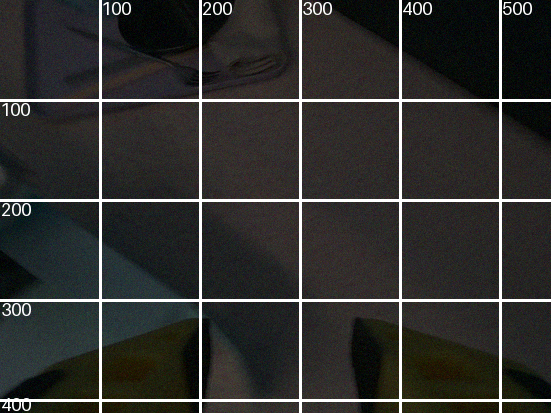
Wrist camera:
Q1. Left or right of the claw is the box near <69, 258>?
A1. left

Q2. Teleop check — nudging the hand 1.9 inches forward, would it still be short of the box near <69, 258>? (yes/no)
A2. Yes.

